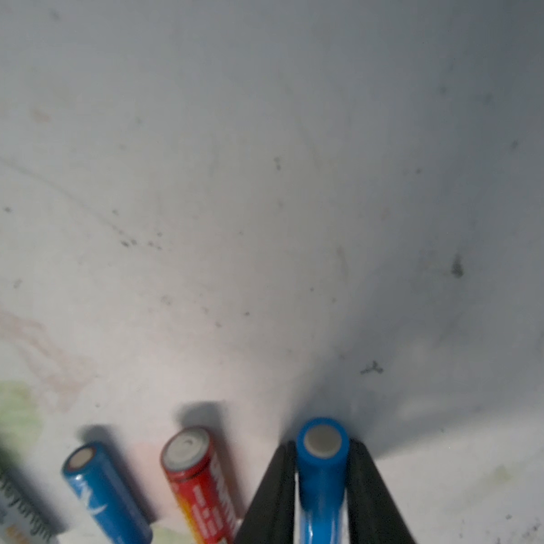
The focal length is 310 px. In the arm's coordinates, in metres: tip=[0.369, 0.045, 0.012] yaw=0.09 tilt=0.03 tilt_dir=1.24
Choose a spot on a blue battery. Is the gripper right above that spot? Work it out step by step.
Blue battery: at (321, 475)
Going straight down, the gripper lands at: (312, 453)
Error right in the picture ~ 0.002 m
Error up in the picture ~ 0.009 m, after correcting for the viewing angle (in raw pixels, the point is below the landing spot)
Picture right, in the arm's axes = (cos(yaw), sin(yaw)) = (cos(0.09), sin(0.09)) = (0.996, 0.090)
Picture up, in the arm's axes = (-sin(yaw), cos(yaw)) = (-0.090, 0.996)
Move = error right * picture right + error up * picture up = 0.002 * (0.996, 0.090) + 0.009 * (-0.090, 0.996) = (0.001, 0.009) m
Goal = tip + move = (0.369, 0.045) + (0.001, 0.009) = (0.370, 0.054) m
Length of the move = sqrt(0.001**2 + 0.009**2) = 0.009 m
Lined up (within 0.02 m)? 0.009 < 0.02, so yes
